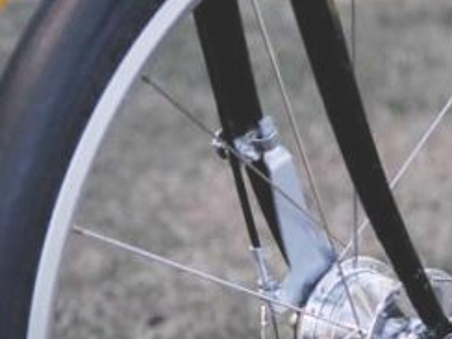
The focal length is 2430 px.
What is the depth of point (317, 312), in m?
1.19
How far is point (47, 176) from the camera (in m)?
1.01
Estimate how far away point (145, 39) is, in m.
1.05
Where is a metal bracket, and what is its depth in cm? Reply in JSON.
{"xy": [289, 213], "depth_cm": 119.5}
